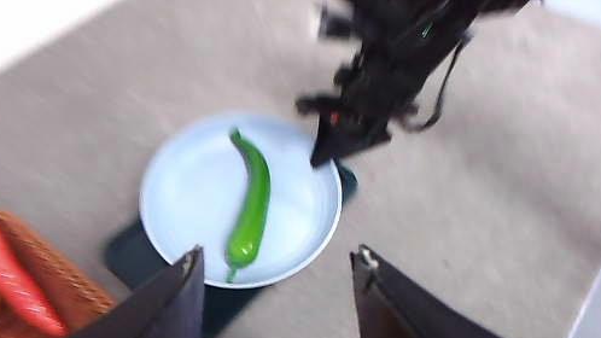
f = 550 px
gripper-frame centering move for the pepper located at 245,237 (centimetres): 3.6 left, 20.4 down
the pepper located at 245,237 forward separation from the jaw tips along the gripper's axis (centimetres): 38.0
